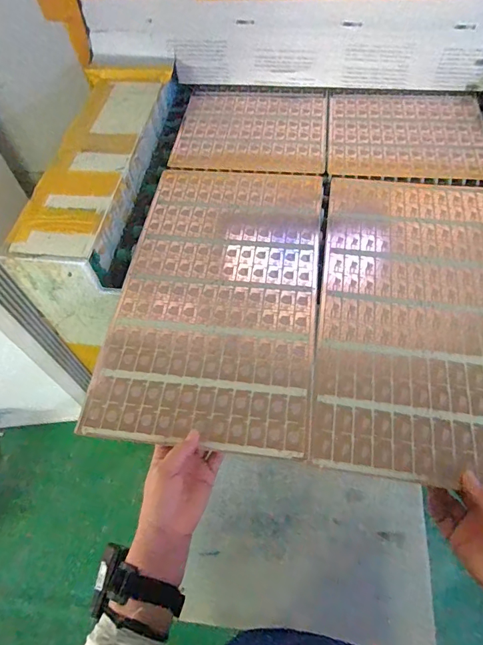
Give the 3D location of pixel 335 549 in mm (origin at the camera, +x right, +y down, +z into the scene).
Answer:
(206, 498, 895)

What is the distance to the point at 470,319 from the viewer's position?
1.981ft

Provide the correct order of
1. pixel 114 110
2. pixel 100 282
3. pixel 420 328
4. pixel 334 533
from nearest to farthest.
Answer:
1. pixel 420 328
2. pixel 100 282
3. pixel 114 110
4. pixel 334 533

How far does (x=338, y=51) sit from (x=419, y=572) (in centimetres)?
110.4

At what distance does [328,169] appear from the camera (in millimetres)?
794

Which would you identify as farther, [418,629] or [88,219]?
[418,629]

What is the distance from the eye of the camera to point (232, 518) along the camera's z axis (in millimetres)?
920

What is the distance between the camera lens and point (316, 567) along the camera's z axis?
0.88 meters

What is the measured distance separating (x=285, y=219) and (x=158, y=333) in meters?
0.30

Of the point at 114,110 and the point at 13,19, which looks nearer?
the point at 114,110

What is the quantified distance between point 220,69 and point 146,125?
25.9cm

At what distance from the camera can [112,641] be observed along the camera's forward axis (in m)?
0.39

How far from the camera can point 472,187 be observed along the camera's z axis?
0.76 meters

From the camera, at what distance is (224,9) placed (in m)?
0.85

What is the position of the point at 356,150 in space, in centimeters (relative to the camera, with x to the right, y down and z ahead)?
(22.8, -34.3, 82.0)

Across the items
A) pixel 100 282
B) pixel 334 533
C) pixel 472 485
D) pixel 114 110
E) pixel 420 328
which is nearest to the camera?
pixel 472 485

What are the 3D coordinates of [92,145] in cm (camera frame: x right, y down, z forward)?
(-27.6, -32.7, 75.7)

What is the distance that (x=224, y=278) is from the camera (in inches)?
25.86

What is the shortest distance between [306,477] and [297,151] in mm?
716

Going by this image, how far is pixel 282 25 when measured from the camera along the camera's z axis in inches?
33.79

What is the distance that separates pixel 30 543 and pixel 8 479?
0.796 feet

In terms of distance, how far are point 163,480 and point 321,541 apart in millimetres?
588

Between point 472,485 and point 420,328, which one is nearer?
point 472,485
